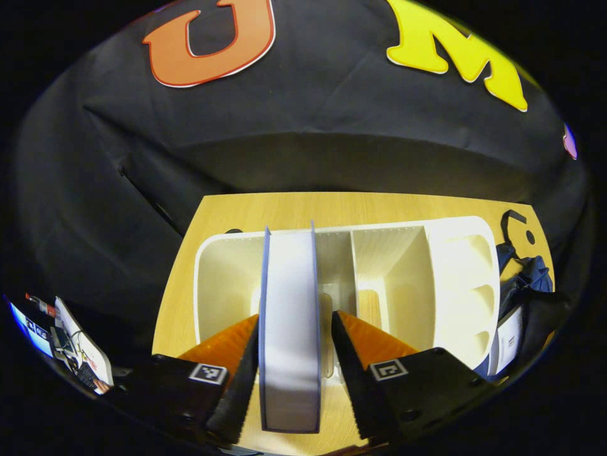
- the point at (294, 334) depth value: 0.101 meters
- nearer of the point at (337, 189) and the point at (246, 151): the point at (246, 151)
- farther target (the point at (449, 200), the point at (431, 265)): the point at (449, 200)
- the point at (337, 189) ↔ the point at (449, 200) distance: 0.306 meters
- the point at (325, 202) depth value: 0.459 meters
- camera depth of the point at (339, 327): 0.118 meters
